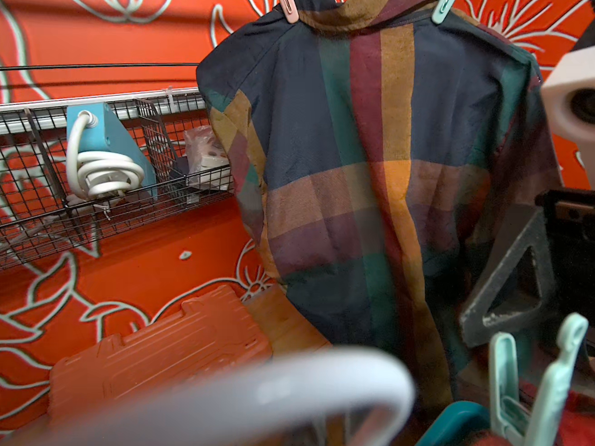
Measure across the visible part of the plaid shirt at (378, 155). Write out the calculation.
Real span ≈ 36.2 cm
Opposite edges: (285, 288), (473, 21)
Span in the image = √((473 - 285)² + (288 - 21)²) = 327 px
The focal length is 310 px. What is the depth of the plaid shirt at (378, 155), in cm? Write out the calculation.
Distance = focal length · real span / span in the image = 310 · 36.2 / 327 = 34.3 cm
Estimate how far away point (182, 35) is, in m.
0.464
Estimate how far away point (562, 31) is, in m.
0.551
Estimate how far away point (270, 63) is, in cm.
33.5
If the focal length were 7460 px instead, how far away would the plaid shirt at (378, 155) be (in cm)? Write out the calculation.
Distance = focal length · real span / span in the image = 7460 · 36.2 / 327 = 825.8 cm
